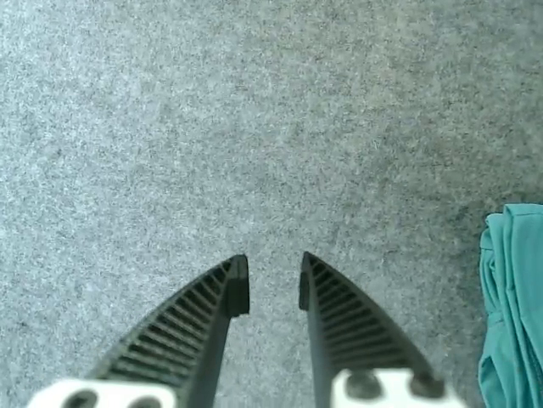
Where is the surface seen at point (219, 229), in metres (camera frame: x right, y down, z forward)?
(-0.040, 0.020, 0.302)

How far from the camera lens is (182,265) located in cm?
30.4

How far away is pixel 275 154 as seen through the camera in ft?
0.985

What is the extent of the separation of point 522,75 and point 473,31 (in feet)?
0.156

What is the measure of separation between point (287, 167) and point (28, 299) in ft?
0.789

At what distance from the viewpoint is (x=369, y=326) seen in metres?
0.099

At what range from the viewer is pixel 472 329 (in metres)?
0.272

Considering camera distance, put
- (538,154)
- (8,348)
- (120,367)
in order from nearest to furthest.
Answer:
(120,367)
(538,154)
(8,348)

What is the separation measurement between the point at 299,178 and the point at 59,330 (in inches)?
9.08

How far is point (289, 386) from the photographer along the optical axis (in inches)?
11.23

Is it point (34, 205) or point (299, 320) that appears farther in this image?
point (34, 205)

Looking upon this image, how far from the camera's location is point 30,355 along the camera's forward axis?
31.5 centimetres

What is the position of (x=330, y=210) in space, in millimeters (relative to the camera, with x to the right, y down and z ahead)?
(46, 4, 291)

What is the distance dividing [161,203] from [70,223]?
8.0cm

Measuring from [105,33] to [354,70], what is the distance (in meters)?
0.212

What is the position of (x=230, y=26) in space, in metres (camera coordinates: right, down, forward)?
(-0.032, -0.145, 0.314)

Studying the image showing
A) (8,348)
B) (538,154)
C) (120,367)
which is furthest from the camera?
(8,348)

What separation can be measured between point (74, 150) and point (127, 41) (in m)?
0.103

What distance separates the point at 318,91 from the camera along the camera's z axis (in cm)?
30.0

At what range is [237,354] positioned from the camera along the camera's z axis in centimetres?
29.3

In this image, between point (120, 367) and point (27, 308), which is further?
point (27, 308)

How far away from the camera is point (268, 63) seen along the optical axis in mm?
307

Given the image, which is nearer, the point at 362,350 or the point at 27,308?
the point at 362,350
